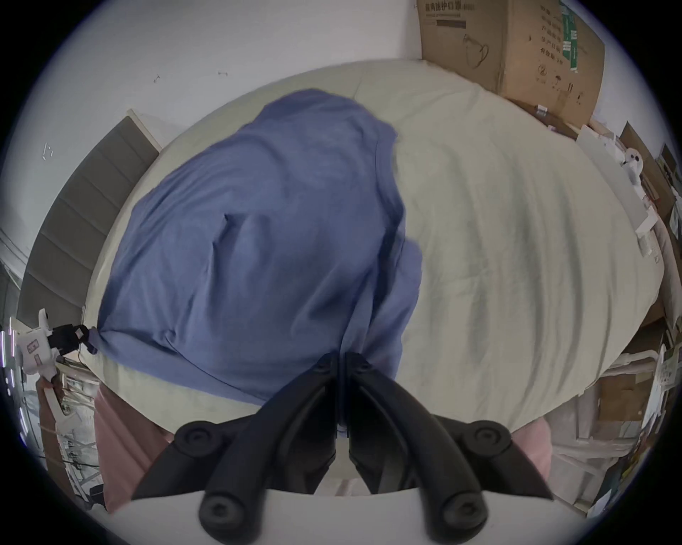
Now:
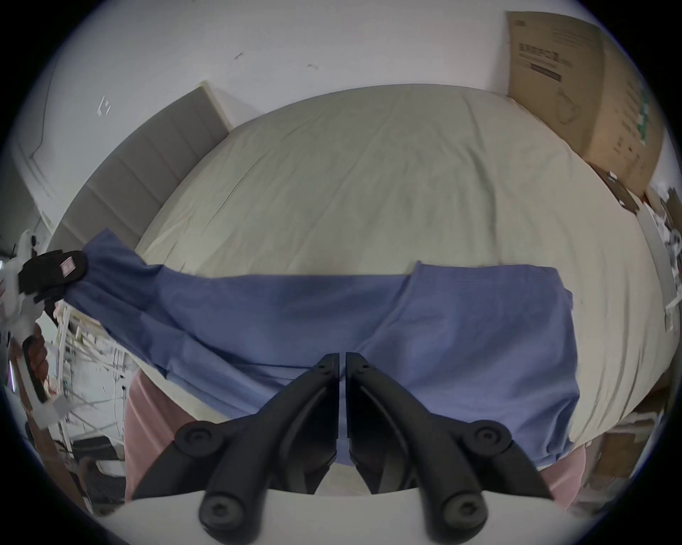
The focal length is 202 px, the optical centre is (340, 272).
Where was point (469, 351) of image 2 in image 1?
[281, 301]
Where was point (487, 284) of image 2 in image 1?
[308, 229]
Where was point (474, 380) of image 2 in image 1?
[287, 332]
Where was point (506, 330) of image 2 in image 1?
[327, 272]
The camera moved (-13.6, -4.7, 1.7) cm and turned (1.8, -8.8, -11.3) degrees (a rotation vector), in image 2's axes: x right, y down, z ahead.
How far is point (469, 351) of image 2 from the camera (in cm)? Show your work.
Same point in image 1: (281, 301)
Lens distortion: too large to triangulate
Depth by eye ~ 14.1 cm
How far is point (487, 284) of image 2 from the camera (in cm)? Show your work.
Same point in image 1: (308, 229)
Lens distortion: too large to triangulate
Depth by eye ~ 16.2 cm
